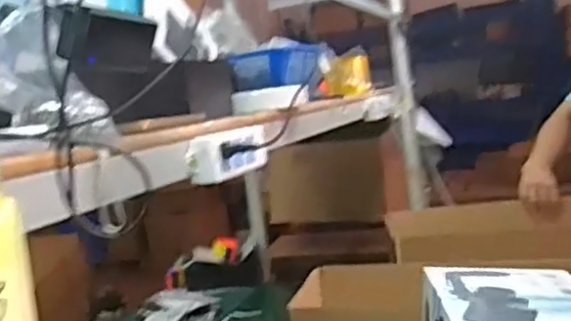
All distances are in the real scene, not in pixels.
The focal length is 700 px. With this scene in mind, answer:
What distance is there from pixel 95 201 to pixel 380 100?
1.32 meters

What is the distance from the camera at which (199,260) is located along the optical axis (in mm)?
2507

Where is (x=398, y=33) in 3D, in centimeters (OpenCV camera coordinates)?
(36.5, -41.4, 231.9)

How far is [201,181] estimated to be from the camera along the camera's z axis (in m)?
0.79

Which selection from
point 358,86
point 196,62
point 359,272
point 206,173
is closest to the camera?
point 206,173

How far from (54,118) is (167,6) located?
12.71 inches

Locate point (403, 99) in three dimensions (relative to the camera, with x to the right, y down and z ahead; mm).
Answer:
(376, -195, 2289)

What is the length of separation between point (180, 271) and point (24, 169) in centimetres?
211.4

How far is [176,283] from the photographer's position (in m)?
2.57

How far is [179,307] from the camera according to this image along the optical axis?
210.7 centimetres

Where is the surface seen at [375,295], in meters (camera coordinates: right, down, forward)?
(0.169, 0.258, 1.359)

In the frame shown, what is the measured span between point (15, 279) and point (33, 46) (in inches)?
12.39

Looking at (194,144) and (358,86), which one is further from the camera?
(358,86)

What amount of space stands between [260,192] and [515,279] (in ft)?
6.43

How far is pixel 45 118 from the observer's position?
0.67 metres

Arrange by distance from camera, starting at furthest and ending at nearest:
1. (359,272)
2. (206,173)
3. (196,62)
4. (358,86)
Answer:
(358,86) → (359,272) → (196,62) → (206,173)

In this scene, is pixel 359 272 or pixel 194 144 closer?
pixel 194 144

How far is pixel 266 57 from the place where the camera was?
4.922ft

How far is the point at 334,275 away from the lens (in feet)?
4.60

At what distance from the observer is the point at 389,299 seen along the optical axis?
4.422 feet

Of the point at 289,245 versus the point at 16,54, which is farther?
the point at 289,245

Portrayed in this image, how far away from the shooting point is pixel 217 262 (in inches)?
97.36

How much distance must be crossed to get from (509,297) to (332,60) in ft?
3.87
